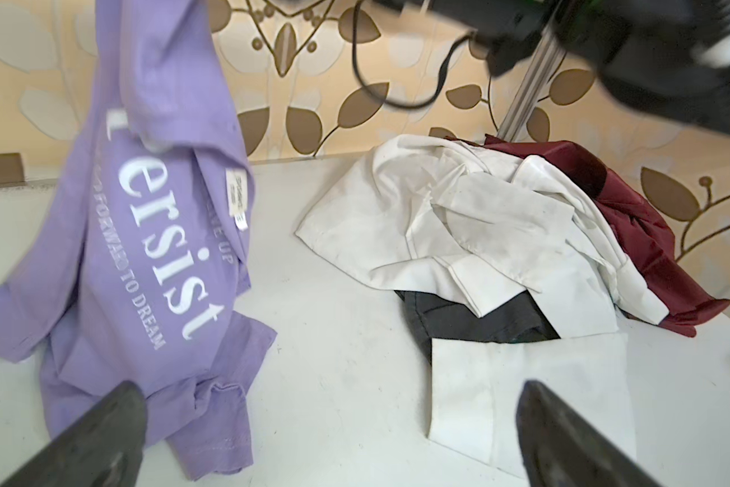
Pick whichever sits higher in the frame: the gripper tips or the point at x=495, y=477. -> the gripper tips
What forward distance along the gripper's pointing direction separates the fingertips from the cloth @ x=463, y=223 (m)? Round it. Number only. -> 0.36
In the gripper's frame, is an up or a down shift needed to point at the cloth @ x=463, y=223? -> down
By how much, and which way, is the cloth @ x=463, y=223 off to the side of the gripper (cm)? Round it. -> 18 to the right
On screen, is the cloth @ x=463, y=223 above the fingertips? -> yes
